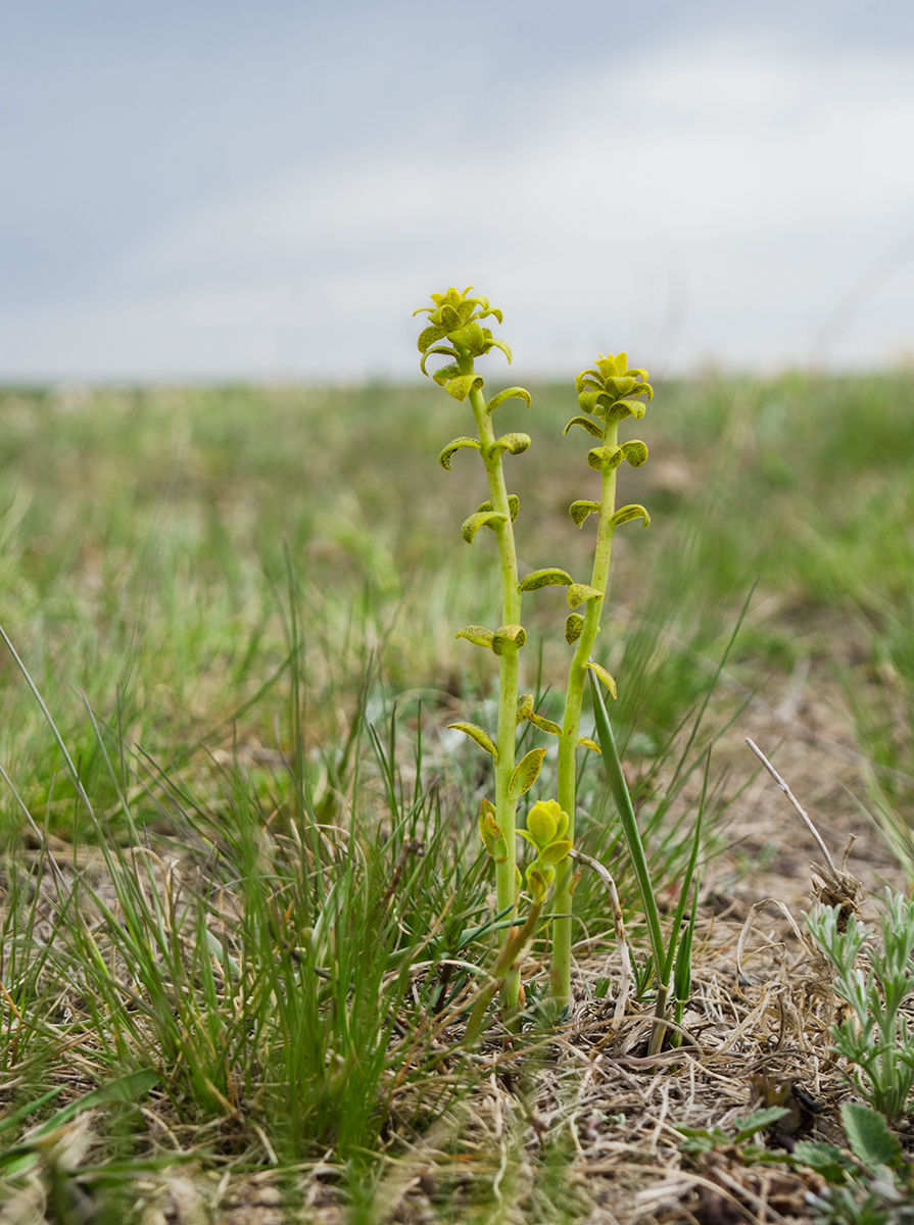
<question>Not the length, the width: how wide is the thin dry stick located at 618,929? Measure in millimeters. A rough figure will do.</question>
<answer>Approx. 2 millimetres.</answer>
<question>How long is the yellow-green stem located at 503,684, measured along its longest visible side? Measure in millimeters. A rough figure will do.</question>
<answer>Approx. 160 millimetres.</answer>
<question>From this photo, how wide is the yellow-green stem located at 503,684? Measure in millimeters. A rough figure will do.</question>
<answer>Approx. 5 millimetres.</answer>
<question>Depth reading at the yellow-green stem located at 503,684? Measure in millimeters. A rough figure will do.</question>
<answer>Approx. 327 millimetres.</answer>
